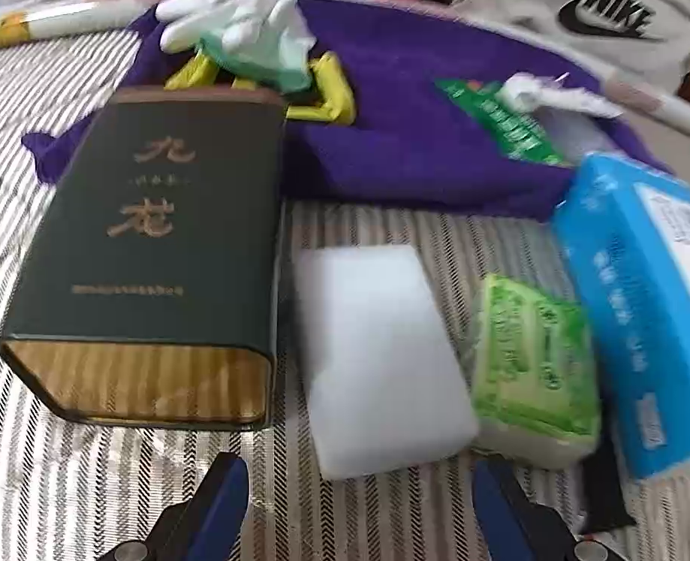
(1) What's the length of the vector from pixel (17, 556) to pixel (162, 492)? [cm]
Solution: Approx. 6.4 cm
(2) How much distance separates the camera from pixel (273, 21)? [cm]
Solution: Approx. 25.6 cm
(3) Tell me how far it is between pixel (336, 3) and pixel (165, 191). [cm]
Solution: Approx. 28.4 cm
